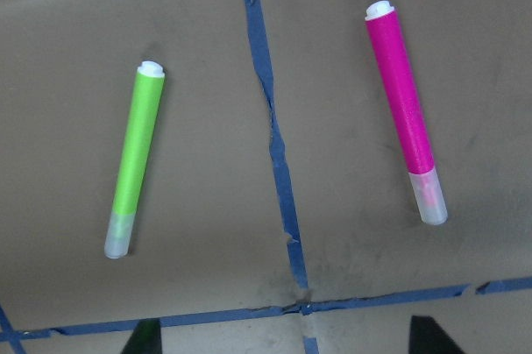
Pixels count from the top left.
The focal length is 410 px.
In the left-right direction, the pink pen near 383,23 is displaced from the claw by 5.5 cm to the right.
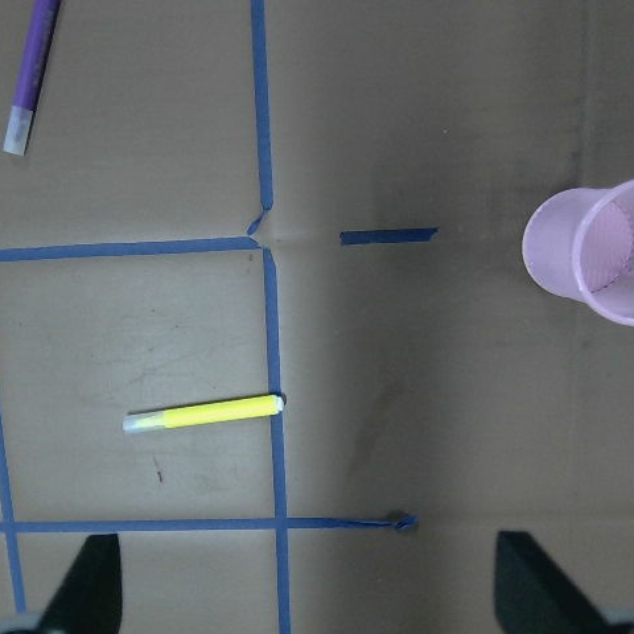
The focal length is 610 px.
In the left-right direction, the purple pen near 20,119 is displaced from the claw by 20.0 cm to the left.
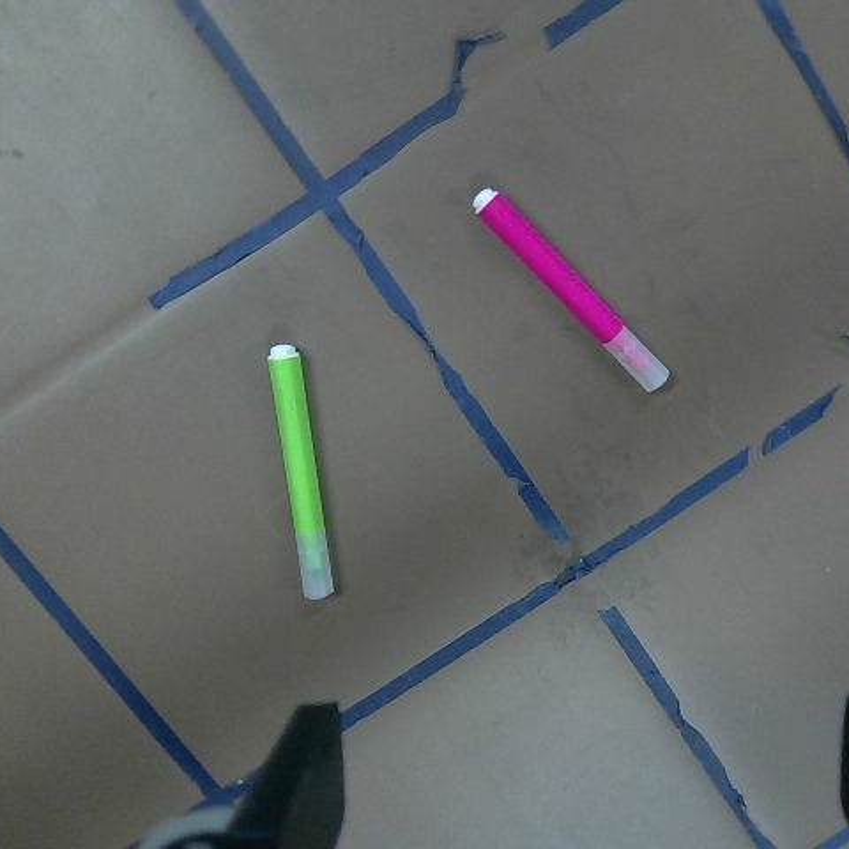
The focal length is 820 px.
In the left-right direction, the pink pen near 494,207 is displaced from the claw by 2.9 cm to the left.
